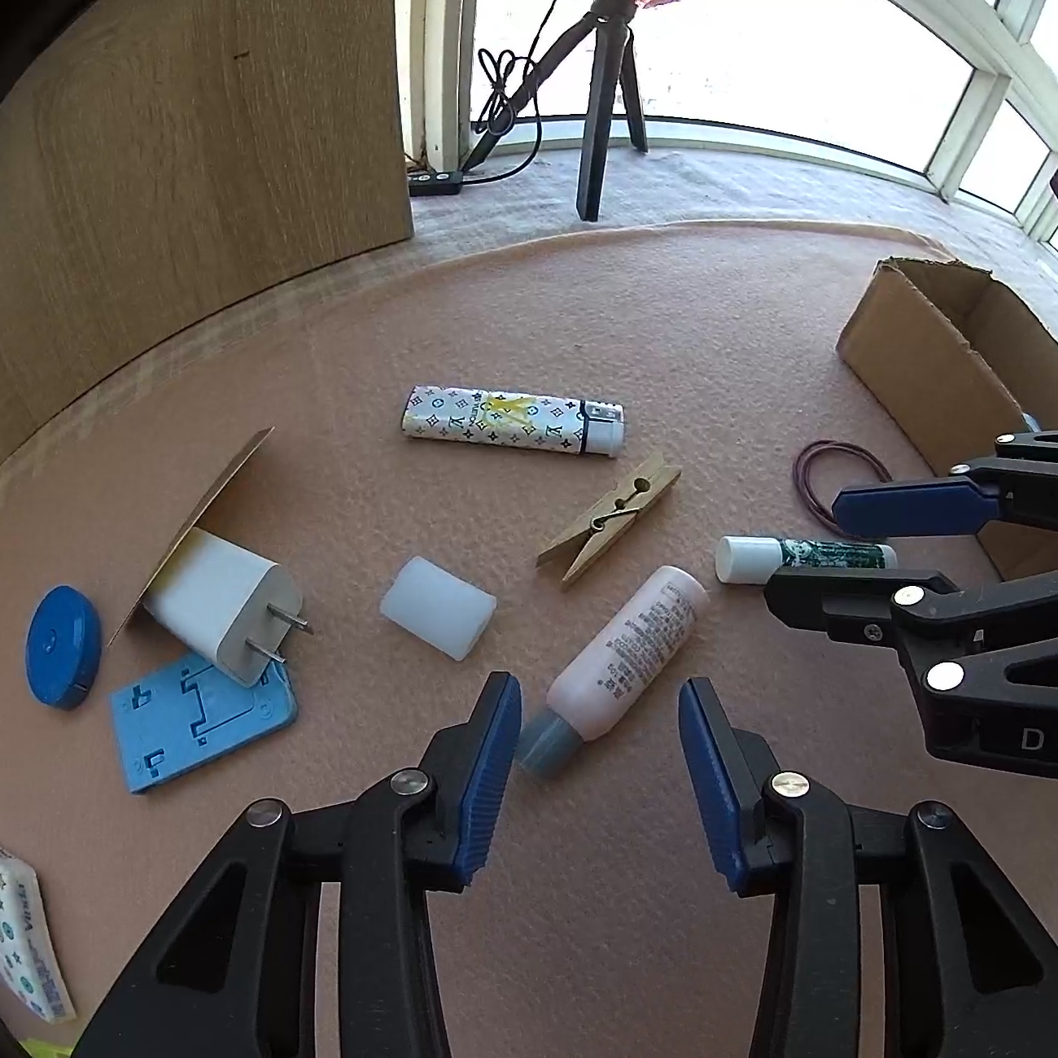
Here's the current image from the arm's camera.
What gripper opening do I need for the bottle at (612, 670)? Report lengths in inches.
It's about 0.8 inches across.
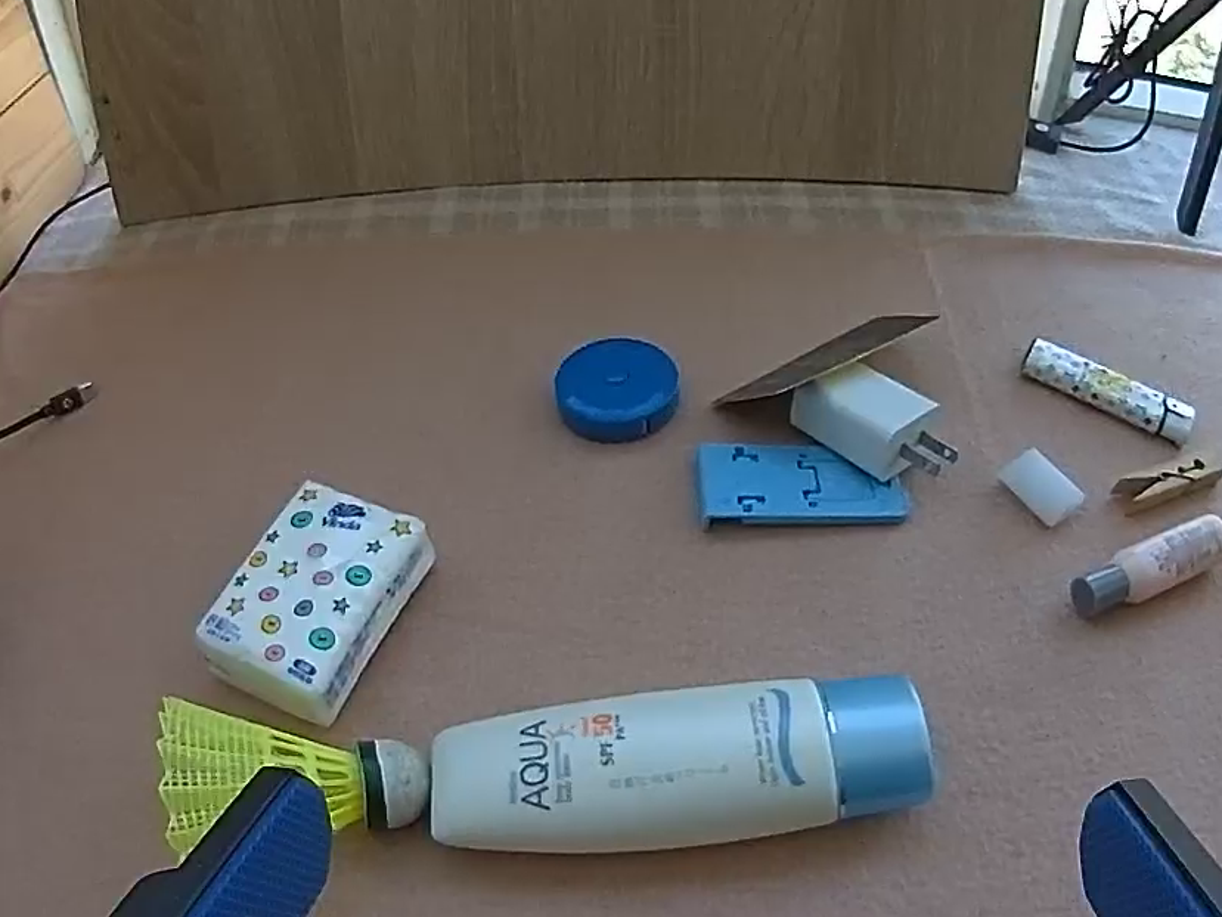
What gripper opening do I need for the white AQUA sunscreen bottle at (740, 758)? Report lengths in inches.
It's about 1.7 inches across.
